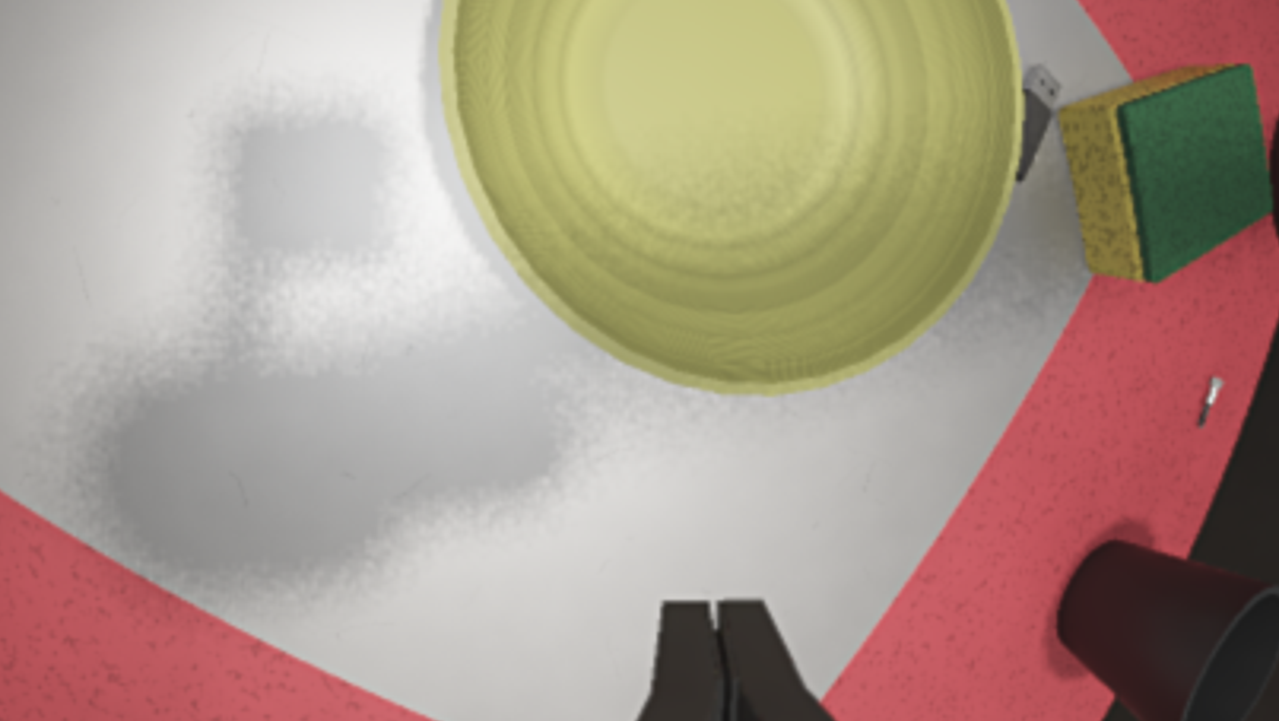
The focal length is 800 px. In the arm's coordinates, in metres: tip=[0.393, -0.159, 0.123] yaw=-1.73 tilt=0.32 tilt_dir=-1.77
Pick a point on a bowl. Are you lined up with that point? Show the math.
Bowl: at (731, 106)
Going straight down, the gripper lands at: (546, 441)
Error right in the image ≈ 0.052 m
Error up in the image ≈ 0.088 m
Image right, in the arm's axes = (cos(yaw), sin(yaw)) = (cos(-1.73), sin(-1.73)) = (-0.159, -0.987)
Image up, in the arm's axes = (-sin(yaw), cos(yaw)) = (0.987, -0.159)
Move = error right * image right + error up * image up = 0.052 * (-0.159, -0.987) + 0.088 * (0.987, -0.159) = (0.079, -0.065) m
Target = tip + move = (0.393, -0.159) + (0.079, -0.065) = (0.472, -0.224) m
Distance to move = sqrt(0.079^2 + (-0.065)^2) = 0.102 m
Lined up (within 0.02 m)? 0.102 >= 0.02, so no
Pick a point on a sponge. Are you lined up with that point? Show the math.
Sponge: at (1166, 169)
Going straight down, the gripper lands at: (546, 441)
Error right in the image ≈ 0.204 m
Error up in the image ≈ 0.082 m
Image right, in the arm's axes = (cos(yaw), sin(yaw)) = (cos(-1.73), sin(-1.73)) = (-0.159, -0.987)
Image up, in the arm's axes = (-sin(yaw), cos(yaw)) = (0.987, -0.159)
Move = error right * image right + error up * image up = 0.204 * (-0.159, -0.987) + 0.082 * (0.987, -0.159) = (0.048, -0.214) m
Target = tip + move = (0.393, -0.159) + (0.048, -0.214) = (0.441, -0.373) m
Distance to move = sqrt(0.048^2 + (-0.214)^2) = 0.219 m
Lined up (within 0.02 m)? 0.219 >= 0.02, so no
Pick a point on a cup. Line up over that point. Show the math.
Cup: at (1172, 636)
Going straight down, the gripper lands at: (546, 441)
Error right in the image ≈ 0.210 m
Error up in the image ≈ -0.081 m
Image right, in the arm's axes = (cos(yaw), sin(yaw)) = (cos(-1.73), sin(-1.73)) = (-0.159, -0.987)
Image up, in the arm's axes = (-sin(yaw), cos(yaw)) = (0.987, -0.159)
Move = error right * image right + error up * image up = 0.210 * (-0.159, -0.987) + (-0.081) * (0.987, -0.159) = (-0.113, -0.194) m
Target = tip + move = (0.393, -0.159) + (-0.113, -0.194) = (0.280, -0.353) m
Distance to move = sqrt((-0.113)^2 + (-0.194)^2) = 0.225 m
Lined up already (within 0.02 m)? 0.225 >= 0.02, so no
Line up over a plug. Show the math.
Plug: at (1039, 115)
Going straight down, the gripper lands at: (546, 441)
Error right in the image ≈ 0.164 m
Error up in the image ≈ 0.096 m
Image right, in the arm's axes = (cos(yaw), sin(yaw)) = (cos(-1.73), sin(-1.73)) = (-0.159, -0.987)
Image up, in the arm's axes = (-sin(yaw), cos(yaw)) = (0.987, -0.159)
Move = error right * image right + error up * image up = 0.164 * (-0.159, -0.987) + 0.096 * (0.987, -0.159) = (0.069, -0.177) m
Target = tip + move = (0.393, -0.159) + (0.069, -0.177) = (0.462, -0.336) m
Distance to move = sqrt(0.069^2 + (-0.177)^2) = 0.190 m
Lined up already (within 0.02 m)? 0.190 >= 0.02, so no
